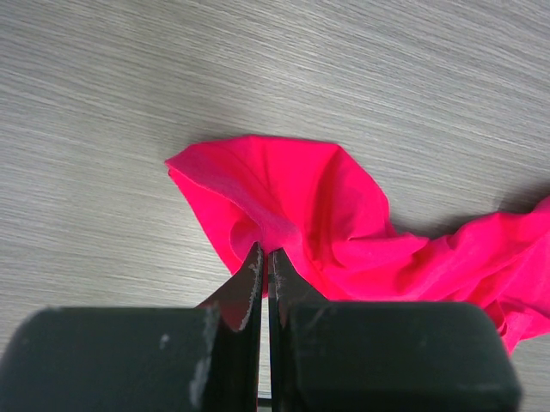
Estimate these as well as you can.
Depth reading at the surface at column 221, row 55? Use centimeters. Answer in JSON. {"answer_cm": 26}
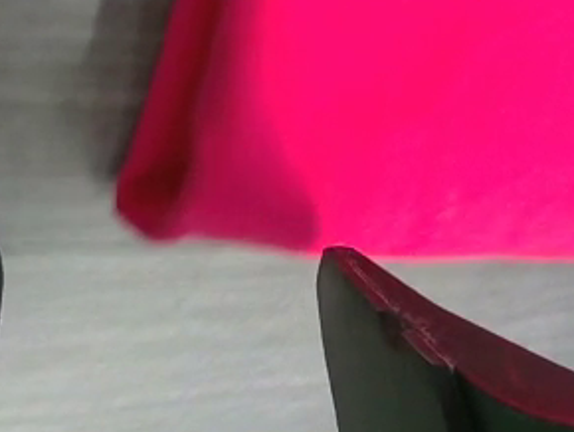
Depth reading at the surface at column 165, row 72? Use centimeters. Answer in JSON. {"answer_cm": 14}
